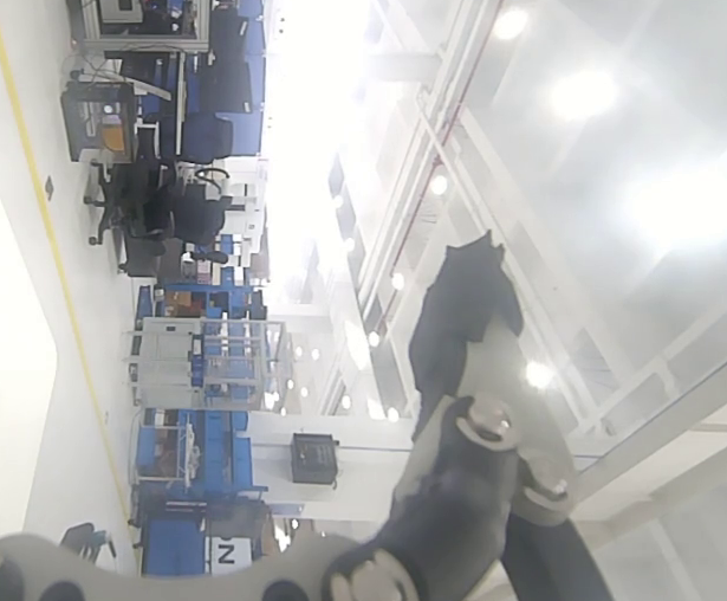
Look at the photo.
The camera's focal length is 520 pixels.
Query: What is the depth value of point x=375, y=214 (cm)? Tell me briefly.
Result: About 793 cm.
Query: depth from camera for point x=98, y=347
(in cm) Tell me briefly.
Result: About 417 cm from the camera.
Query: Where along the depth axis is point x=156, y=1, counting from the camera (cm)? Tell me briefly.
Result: 305 cm.
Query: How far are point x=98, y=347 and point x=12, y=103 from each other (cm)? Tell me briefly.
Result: Roughly 263 cm.
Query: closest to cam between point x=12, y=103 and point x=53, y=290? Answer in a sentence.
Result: Point x=12, y=103 is the nearer one.
